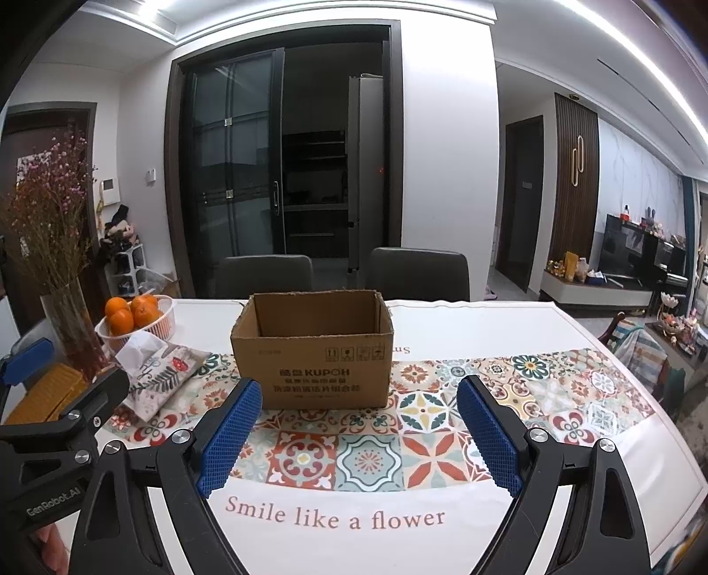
depth check: the surface at column 379, row 136 vs the surface at column 583, row 256, which is farther
(A) the surface at column 379, row 136
(B) the surface at column 583, row 256
(B) the surface at column 583, row 256
depth check: the surface at column 534, row 307 vs the surface at column 267, row 206, which is farther
(A) the surface at column 267, row 206
(B) the surface at column 534, row 307
(A) the surface at column 267, row 206
depth check: the surface at column 524, row 239 vs the surface at column 301, row 235, which is farther
(A) the surface at column 301, row 235
(B) the surface at column 524, row 239
(A) the surface at column 301, row 235
I'd like to know the distance between the surface at column 379, row 136 and the surface at column 524, row 239.
(A) 2.3 m
(B) 1.4 m
(C) 0.8 m
(D) 4.0 m
(A) 2.3 m
Say the depth of the surface at column 368, row 208.
(A) 2.7 m
(B) 1.7 m
(C) 1.1 m
(B) 1.7 m
